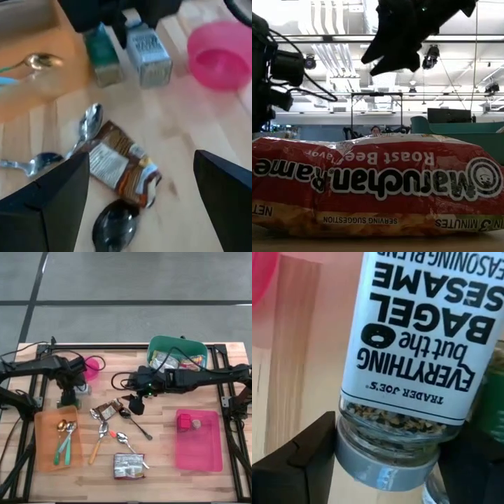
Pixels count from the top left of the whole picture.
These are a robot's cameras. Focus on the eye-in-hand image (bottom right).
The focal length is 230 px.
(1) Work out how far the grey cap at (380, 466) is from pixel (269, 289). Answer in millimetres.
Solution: 108 mm.
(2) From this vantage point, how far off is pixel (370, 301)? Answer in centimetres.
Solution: 6.1 cm.
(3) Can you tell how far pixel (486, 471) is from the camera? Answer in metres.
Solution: 0.063 m.
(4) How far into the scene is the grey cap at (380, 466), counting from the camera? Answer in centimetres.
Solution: 7.8 cm.
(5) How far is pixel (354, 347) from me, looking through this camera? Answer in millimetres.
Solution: 66 mm.
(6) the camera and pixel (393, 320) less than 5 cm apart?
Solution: No.
